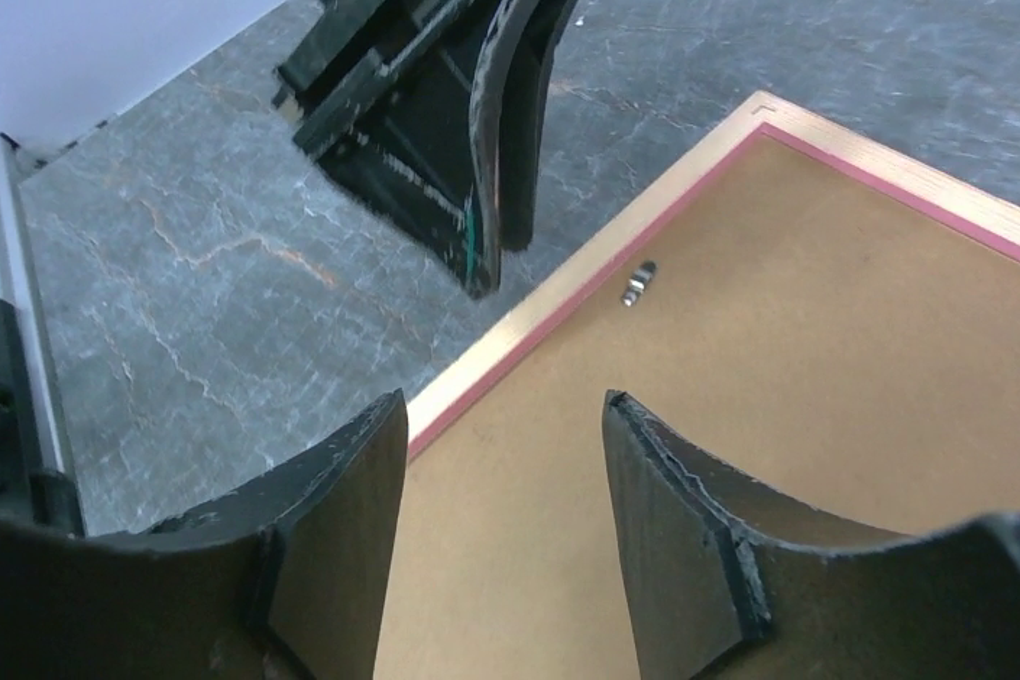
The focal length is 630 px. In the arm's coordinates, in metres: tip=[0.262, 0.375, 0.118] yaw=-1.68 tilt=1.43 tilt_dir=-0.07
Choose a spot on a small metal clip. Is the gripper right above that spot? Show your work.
Small metal clip: pixel (647, 268)
Where the gripper would land: (580, 511)
Offset right in the picture ≈ 0.036 m
Offset up in the picture ≈ 0.101 m
Picture right, in the arm's axes = (cos(yaw), sin(yaw)) = (cos(-1.68), sin(-1.68)) = (-0.109, -0.994)
Picture up, in the arm's axes = (-sin(yaw), cos(yaw)) = (0.994, -0.109)
Move = offset right × picture right + offset up × picture up = 0.036 × (-0.109, -0.994) + 0.101 × (0.994, -0.109) = (0.096, -0.047) m
Goal = tip + move = (0.262, 0.375) + (0.096, -0.047) = (0.358, 0.328) m
Distance to move = √(0.096² + (-0.047)²) = 0.107 m
Lined up (within 0.02 m)? 0.107 ≥ 0.02, so no
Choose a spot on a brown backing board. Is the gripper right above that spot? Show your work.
Brown backing board: pixel (877, 362)
Where the gripper would land: (580, 511)
Offset right in the picture ≈ 0.112 m
Offset up in the picture ≈ 0.044 m
Picture right, in the arm's axes = (cos(yaw), sin(yaw)) = (cos(-1.68), sin(-1.68)) = (-0.109, -0.994)
Picture up, in the arm's axes = (-sin(yaw), cos(yaw)) = (0.994, -0.109)
Move = offset right × picture right + offset up × picture up = 0.112 × (-0.109, -0.994) + 0.044 × (0.994, -0.109) = (0.032, -0.116) m
Goal = tip + move = (0.262, 0.375) + (0.032, -0.116) = (0.294, 0.259) m
Distance to move = √(0.032² + (-0.116)²) = 0.120 m
Lined up (within 0.02 m)? 0.120 ≥ 0.02, so no
